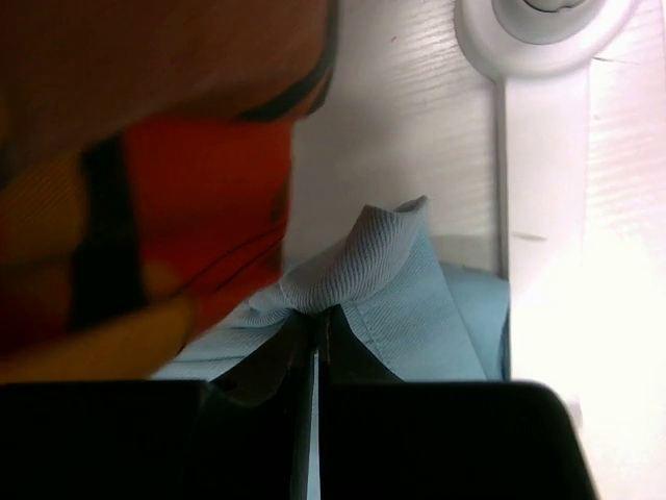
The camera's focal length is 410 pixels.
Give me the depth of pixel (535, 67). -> 15.1 centimeters.
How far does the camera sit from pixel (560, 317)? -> 18.1 centimeters.
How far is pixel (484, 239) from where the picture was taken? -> 19.3 centimeters.
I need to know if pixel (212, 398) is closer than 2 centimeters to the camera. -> No.
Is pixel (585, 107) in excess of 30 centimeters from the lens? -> No.
